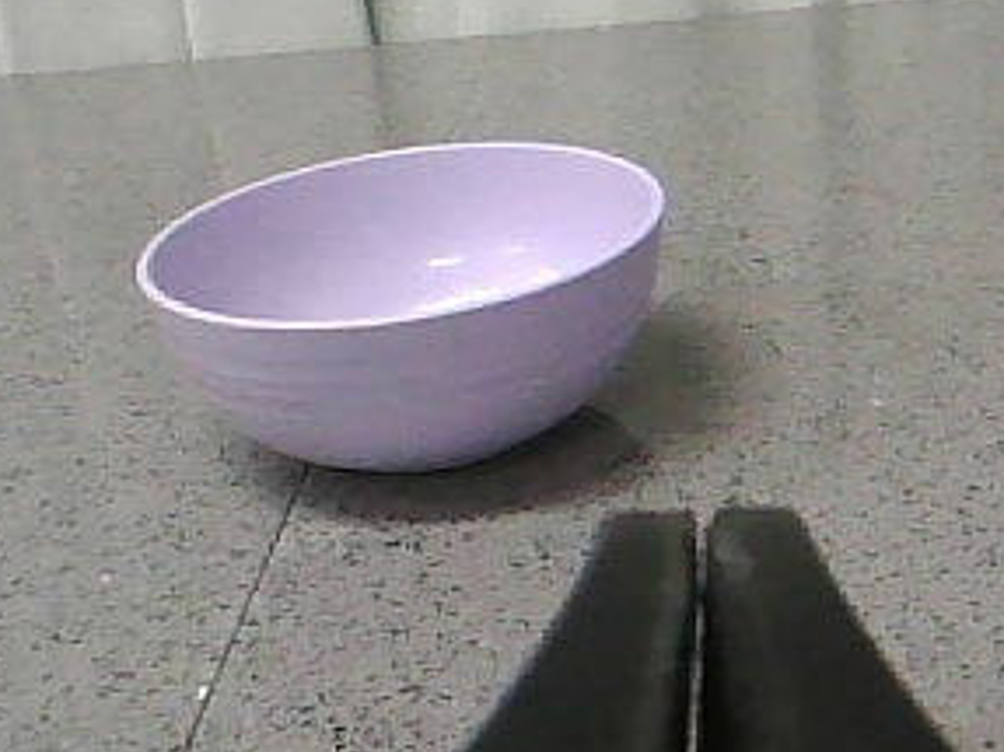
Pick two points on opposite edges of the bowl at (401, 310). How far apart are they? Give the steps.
Actual size ≈ 11.5 cm
Edge pixels: (167, 332), (651, 287)
Apparent size = √((651 − 167)² + (332 − 287)²) = 486 px
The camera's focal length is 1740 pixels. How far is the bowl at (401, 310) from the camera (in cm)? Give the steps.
Depth = focal length × actual size ÷ apparent size = 1740 × 11.5 ÷ 486 = 41.2 cm
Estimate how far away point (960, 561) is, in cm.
38.0
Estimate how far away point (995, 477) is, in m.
0.414
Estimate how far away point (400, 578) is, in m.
0.393
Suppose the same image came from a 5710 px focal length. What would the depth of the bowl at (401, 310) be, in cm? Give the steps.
Depth = focal length × actual size ÷ apparent size = 5710 × 11.5 ÷ 486 = 135.1 cm
